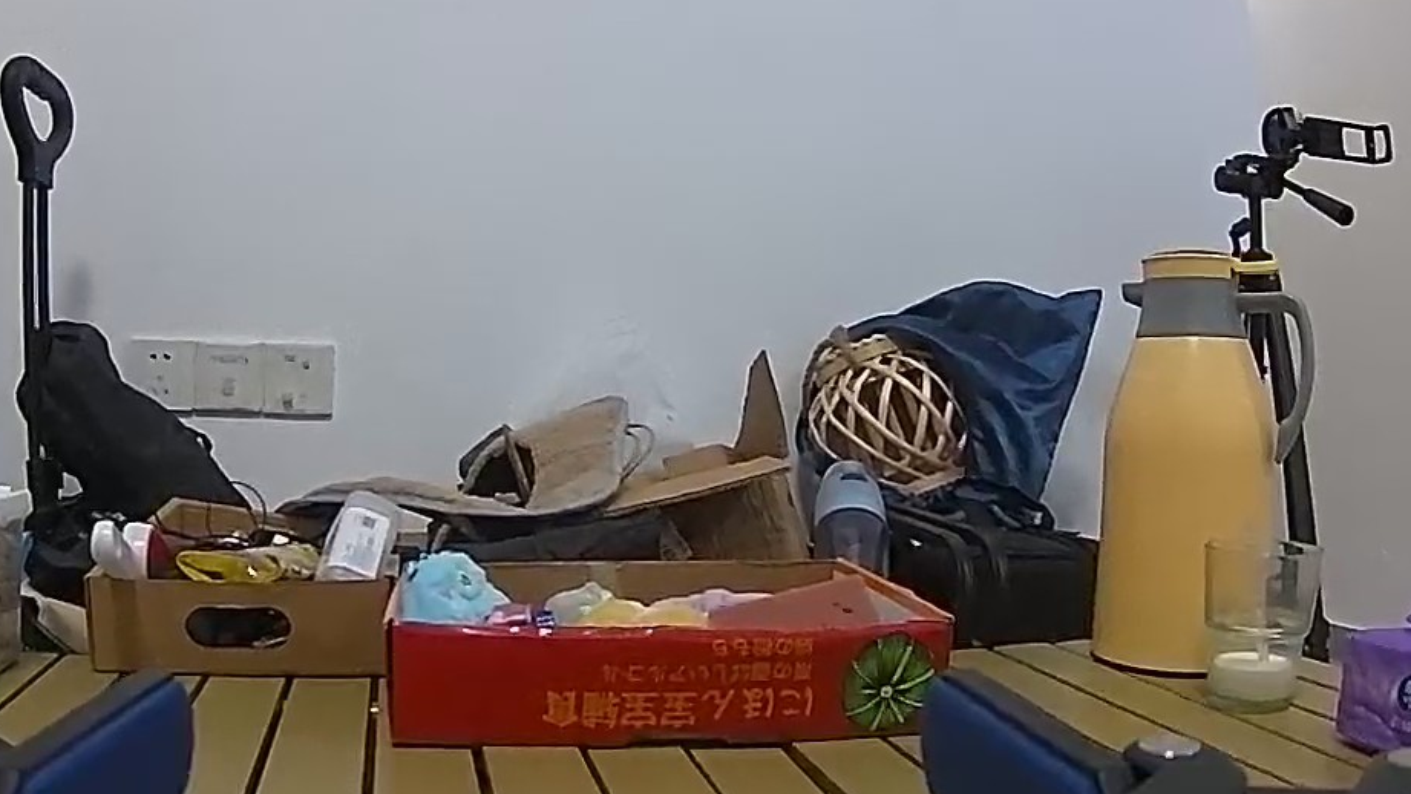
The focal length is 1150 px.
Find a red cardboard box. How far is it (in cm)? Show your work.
Location: (809, 679)
Edge pixels: (390, 658), (950, 648)
Apparent size = √((950 - 390)² + (658 - 648)²) = 560 px
Physical size ≈ 32.0 cm
Depth = focal length · physical size / apparent size = 1150 · 32.0 / 560 = 65.7 cm
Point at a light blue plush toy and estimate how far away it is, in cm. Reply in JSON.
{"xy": [443, 583], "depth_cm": 68.6}
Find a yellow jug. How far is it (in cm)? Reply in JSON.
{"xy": [1192, 445], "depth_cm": 72.7}
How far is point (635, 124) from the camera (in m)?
1.400
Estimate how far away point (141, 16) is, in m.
1.312
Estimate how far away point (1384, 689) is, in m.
0.508
